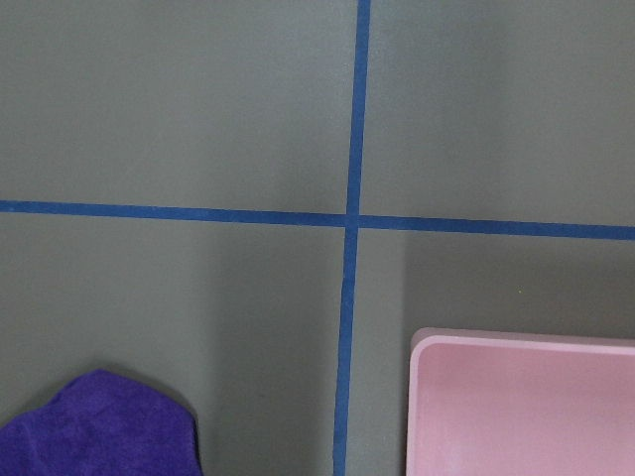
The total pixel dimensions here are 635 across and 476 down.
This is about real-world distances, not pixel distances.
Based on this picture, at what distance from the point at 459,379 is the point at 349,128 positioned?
20.9 cm

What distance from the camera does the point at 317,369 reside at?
13.98 inches

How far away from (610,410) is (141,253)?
1.229 feet

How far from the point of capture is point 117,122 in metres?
0.385

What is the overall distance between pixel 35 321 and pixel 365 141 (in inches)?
12.30

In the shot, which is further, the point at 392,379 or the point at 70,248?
the point at 70,248

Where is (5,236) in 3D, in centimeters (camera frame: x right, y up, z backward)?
(-26.7, 0.0, -39.0)

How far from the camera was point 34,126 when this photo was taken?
0.393m

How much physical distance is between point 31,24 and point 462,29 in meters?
0.367

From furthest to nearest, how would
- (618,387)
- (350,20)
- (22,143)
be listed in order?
1. (22,143)
2. (350,20)
3. (618,387)

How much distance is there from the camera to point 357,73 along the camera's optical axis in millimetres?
365

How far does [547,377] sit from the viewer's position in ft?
1.095

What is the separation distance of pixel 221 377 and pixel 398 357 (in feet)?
0.458

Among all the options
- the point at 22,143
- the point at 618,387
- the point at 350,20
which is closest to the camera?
the point at 618,387

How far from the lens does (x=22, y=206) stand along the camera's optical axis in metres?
0.390

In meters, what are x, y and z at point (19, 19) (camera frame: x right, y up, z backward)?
(-0.263, 0.191, -0.401)

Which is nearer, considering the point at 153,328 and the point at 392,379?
the point at 392,379

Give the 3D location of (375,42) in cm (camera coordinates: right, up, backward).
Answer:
(4.5, 15.5, -36.5)

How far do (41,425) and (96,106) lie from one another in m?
0.260

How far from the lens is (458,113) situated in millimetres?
354

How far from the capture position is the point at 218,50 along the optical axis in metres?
0.379

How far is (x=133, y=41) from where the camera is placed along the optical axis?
0.387 metres
